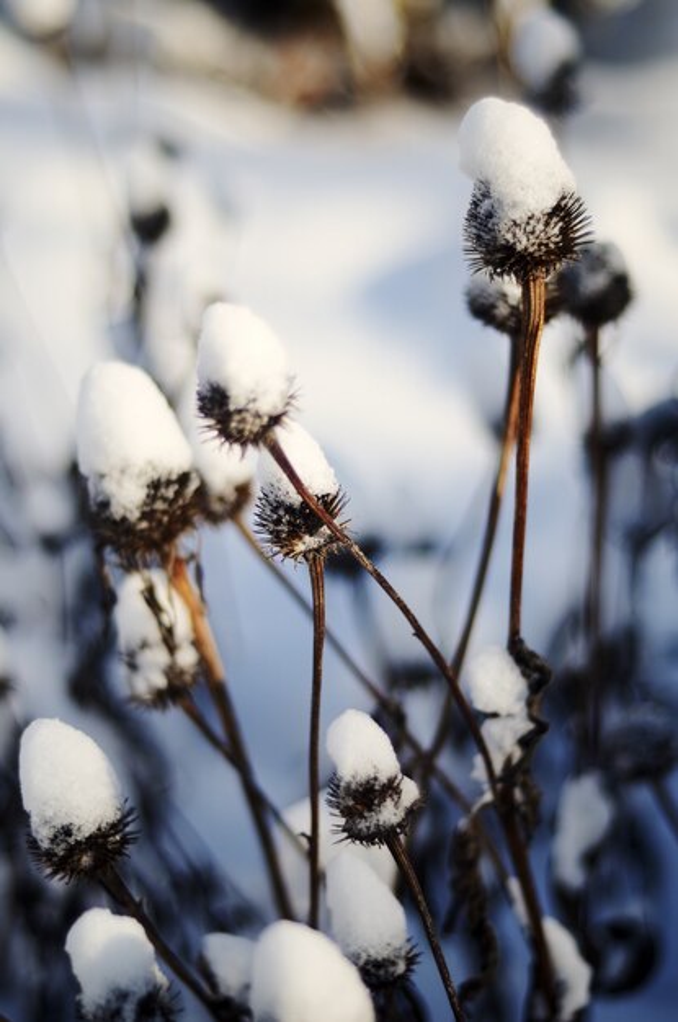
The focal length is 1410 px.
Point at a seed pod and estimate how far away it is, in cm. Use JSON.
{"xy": [71, 802], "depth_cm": 35.8}
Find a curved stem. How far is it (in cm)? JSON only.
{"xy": [316, 745], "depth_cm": 37.8}
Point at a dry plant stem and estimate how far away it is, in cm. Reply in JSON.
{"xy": [466, 712], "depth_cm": 38.7}
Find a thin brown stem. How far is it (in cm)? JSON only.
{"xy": [482, 557], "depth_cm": 43.5}
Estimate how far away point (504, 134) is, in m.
0.35
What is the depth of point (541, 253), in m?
0.35
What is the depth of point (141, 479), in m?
0.40
